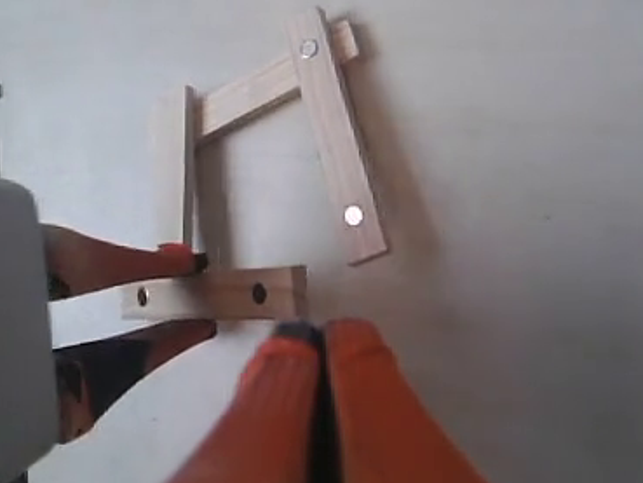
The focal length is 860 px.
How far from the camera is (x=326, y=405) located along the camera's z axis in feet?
0.322

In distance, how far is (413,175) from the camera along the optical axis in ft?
1.104

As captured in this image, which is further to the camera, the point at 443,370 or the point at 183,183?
the point at 183,183

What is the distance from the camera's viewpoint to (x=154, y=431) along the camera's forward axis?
386 mm

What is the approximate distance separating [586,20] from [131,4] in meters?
0.218

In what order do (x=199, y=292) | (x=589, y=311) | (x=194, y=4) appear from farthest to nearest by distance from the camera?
(x=194, y=4)
(x=199, y=292)
(x=589, y=311)

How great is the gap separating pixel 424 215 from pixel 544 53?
0.250 feet

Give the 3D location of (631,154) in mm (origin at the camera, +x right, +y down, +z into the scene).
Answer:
(109, -31, 299)

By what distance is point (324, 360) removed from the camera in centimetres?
10.4

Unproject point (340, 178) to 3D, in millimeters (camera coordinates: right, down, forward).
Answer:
(8, -25, 344)

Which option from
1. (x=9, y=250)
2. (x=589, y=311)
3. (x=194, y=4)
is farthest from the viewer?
(x=194, y=4)

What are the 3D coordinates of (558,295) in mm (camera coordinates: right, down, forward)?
(84, 19, 309)

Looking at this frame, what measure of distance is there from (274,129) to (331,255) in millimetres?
61

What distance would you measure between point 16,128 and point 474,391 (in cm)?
26.9

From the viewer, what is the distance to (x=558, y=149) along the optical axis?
1.020 feet

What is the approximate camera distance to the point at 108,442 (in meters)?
0.398

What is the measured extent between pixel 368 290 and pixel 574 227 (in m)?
0.083

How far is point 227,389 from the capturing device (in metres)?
0.370

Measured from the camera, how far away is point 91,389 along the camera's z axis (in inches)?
9.82

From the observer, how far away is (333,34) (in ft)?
1.166

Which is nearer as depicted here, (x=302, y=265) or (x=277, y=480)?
(x=277, y=480)

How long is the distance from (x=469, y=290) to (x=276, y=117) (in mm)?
112
